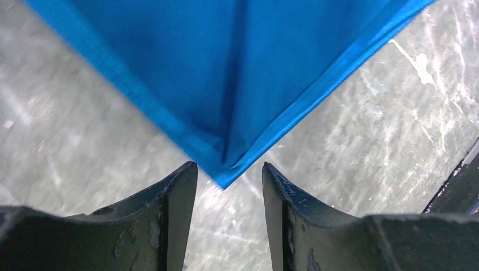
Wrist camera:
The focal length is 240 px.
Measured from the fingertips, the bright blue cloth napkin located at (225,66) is 0.07 metres away.
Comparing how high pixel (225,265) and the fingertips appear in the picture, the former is lower.
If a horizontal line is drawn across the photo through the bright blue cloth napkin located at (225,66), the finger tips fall below it.
